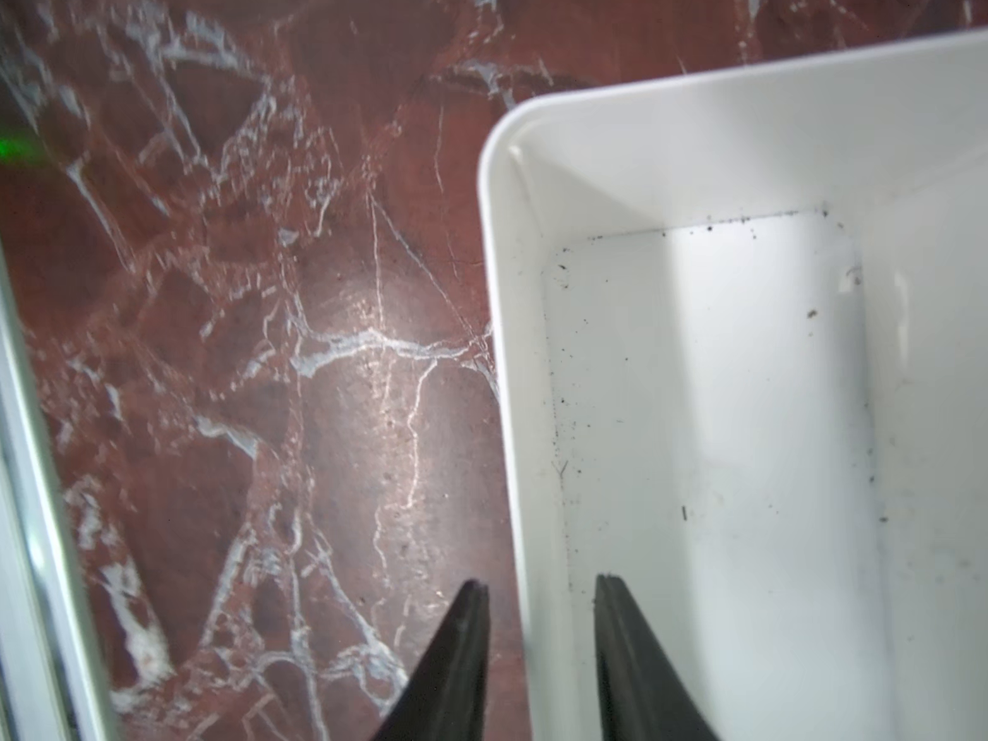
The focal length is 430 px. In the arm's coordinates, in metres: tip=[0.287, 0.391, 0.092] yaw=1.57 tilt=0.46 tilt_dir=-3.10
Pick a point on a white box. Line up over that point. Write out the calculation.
White box: pixel (822, 265)
Where the gripper would land: (543, 598)
Offset right in the picture ≈ 0.104 m
Offset up in the picture ≈ 0.083 m
Picture right, in the arm's axes = (cos(yaw), sin(yaw)) = (cos(1.57), sin(1.57)) = (0.001, 1.000)
Picture up, in the arm's axes = (-sin(yaw), cos(yaw)) = (-1.000, 0.001)
Move = offset right × picture right + offset up × picture up = 0.104 × (0.001, 1.000) + 0.083 × (-1.000, 0.001) = (-0.083, 0.104) m
New position = tip + move = (0.287, 0.391) + (-0.083, 0.104) = (0.204, 0.495) m
Length of the move = √((-0.083)² + 0.104²) = 0.133 m
Lined up before moving (within 0.02 m)? 0.133 ≥ 0.02, so no
